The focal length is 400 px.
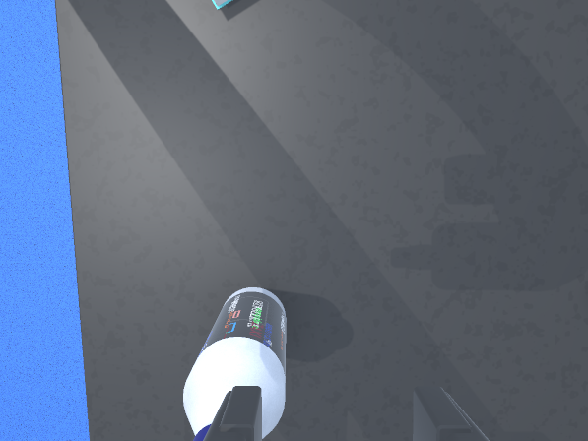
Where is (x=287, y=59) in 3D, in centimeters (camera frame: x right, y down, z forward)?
(-0.6, -14.5, 36.3)

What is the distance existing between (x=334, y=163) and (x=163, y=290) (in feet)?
0.659

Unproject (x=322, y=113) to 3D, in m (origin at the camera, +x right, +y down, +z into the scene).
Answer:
(0.026, -0.097, 0.368)

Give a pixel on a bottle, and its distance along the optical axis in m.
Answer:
(239, 360), 0.239 m

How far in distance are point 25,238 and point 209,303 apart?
42.65 inches

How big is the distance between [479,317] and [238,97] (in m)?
0.308

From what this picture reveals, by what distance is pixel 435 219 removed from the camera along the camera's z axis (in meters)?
0.380

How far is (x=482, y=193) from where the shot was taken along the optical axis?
0.378 m

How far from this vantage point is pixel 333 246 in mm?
382

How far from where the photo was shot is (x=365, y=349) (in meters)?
0.393

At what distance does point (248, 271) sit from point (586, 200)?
324 mm

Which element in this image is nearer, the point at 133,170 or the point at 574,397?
the point at 133,170

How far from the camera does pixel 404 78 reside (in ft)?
1.201

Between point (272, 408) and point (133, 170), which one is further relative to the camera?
point (133, 170)

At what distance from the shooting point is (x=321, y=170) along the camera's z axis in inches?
14.72

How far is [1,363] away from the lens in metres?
1.237

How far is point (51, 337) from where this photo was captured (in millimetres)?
1231

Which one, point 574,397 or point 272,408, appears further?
point 574,397
